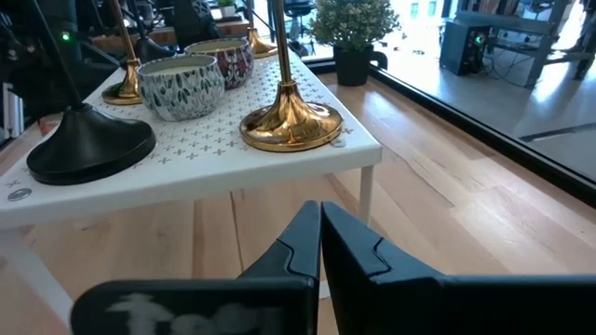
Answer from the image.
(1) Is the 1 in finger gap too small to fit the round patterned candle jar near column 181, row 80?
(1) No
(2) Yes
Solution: (2) Yes
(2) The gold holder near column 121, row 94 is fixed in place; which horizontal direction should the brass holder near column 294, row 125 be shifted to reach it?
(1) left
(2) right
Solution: (1) left
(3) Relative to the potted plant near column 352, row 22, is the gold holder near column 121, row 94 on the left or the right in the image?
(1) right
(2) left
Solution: (2) left
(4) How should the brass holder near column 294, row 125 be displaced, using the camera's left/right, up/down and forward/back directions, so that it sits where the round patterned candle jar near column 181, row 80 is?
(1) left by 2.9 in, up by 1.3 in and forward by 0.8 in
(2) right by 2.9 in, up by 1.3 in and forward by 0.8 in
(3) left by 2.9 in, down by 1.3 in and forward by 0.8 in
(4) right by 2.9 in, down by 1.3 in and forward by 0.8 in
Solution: (1) left by 2.9 in, up by 1.3 in and forward by 0.8 in
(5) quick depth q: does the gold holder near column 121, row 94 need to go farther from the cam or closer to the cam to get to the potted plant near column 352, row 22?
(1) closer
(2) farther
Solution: (2) farther
